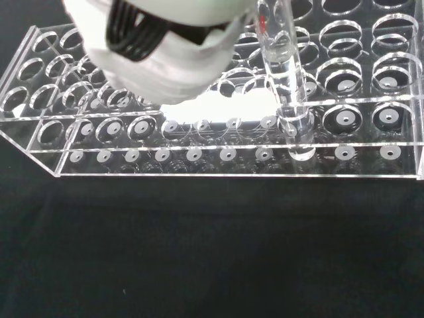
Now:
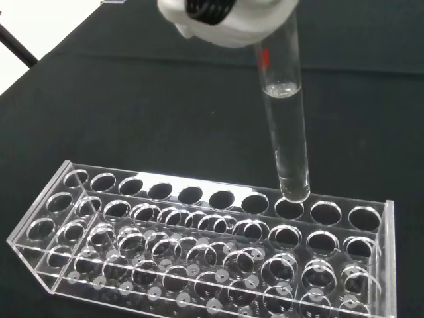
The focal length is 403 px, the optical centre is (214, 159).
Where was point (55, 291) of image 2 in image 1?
[62, 173]
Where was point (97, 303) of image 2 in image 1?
[105, 176]
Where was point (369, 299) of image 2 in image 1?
[407, 88]
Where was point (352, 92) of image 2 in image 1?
out of view
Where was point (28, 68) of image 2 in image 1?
out of view
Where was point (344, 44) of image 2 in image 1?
out of view
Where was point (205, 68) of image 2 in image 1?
out of view
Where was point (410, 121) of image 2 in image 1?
out of view
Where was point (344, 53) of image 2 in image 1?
out of view
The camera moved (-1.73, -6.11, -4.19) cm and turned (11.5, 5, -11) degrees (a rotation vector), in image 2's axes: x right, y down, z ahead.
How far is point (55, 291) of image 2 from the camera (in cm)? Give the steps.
In image 1: (62, 173)
Lens distortion: small
With the camera's turn undone = (62, 173) rotated by (-11.5, -5, 11) degrees = (9, 222)
Disparity in y = 222 - 291 = -69 px
Pixels from centre = 222 - 159 = 63 px
Depth = (focal length × move down - pixels from centre × move ahead) / disparity = (403 × (-6.11) - 63 × (-4.19)) / (-69) = (-2462.33 - (-263.97)) / (-69) = -2198.36 / (-69) = 31.9 cm
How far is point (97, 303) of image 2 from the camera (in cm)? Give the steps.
In image 1: (105, 176)
Lens distortion: small
With the camera's turn undone = (105, 176) rotated by (-11.5, -5, 11) degrees = (54, 234)
Disparity in y = 234 - 303 = -69 px
Pixels from centre = 234 - 159 = 75 px
Depth = (focal length × move down - pixels from centre × move ahead) / disparity = (403 × (-6.11) - 75 × (-4.19)) / (-69) = (-2462.33 - (-314.25)) / (-69) = -2148.08 / (-69) = 31.1 cm
